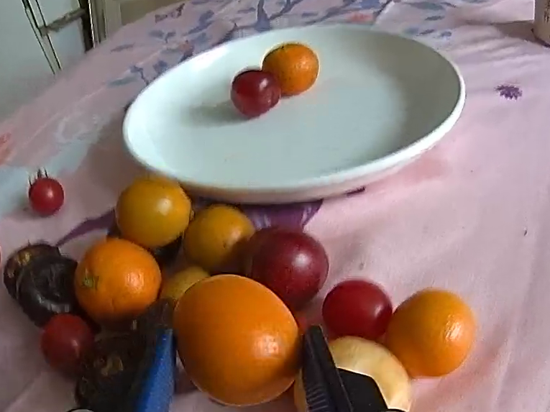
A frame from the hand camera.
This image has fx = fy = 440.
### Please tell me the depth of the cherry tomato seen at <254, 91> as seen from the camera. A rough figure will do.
32 centimetres.

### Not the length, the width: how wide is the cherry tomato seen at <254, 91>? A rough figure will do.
4 centimetres.

